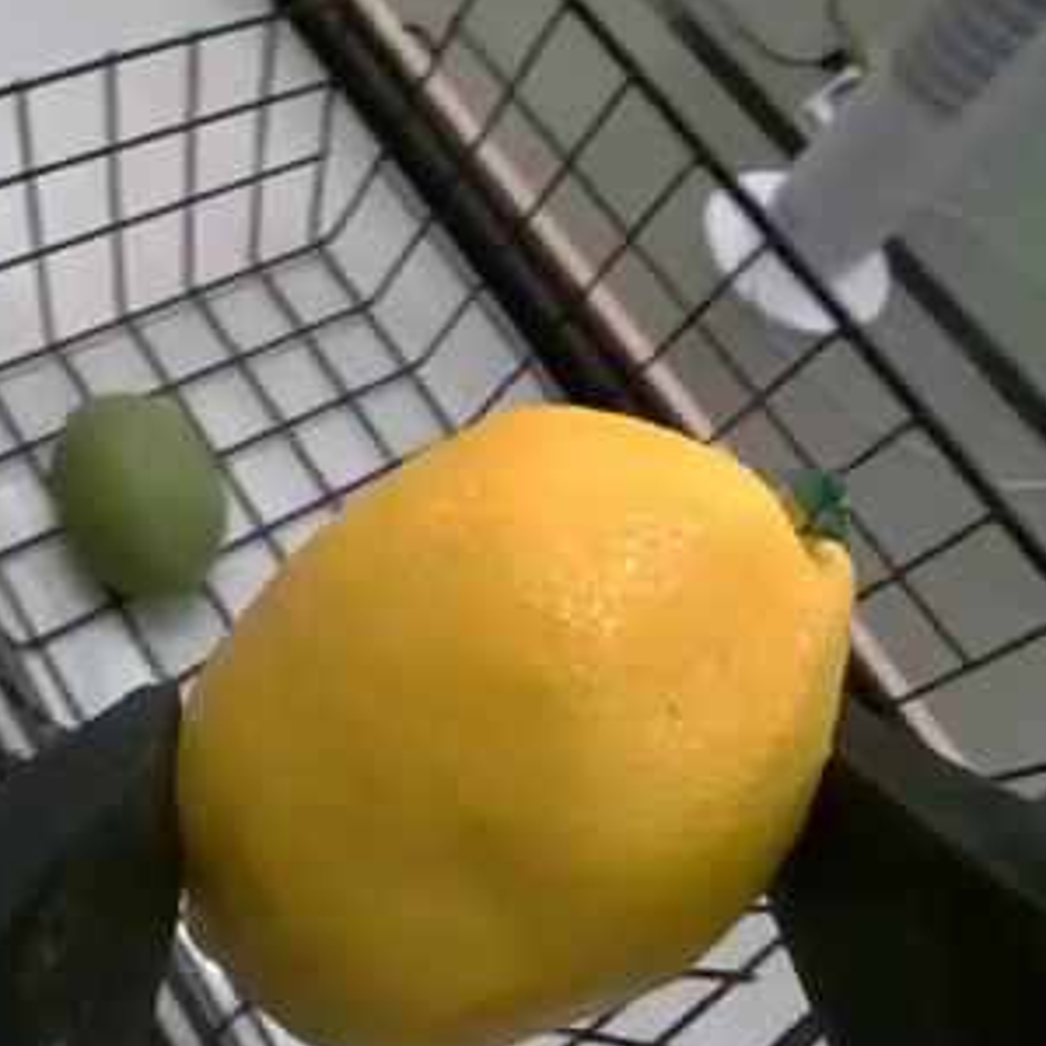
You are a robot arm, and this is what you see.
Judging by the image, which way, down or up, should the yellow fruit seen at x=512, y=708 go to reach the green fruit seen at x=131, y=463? up
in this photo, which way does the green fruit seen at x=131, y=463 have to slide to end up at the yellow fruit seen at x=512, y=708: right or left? right
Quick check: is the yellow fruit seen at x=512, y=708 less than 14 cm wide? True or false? True.
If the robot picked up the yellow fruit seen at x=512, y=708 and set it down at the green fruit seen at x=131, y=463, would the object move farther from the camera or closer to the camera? farther
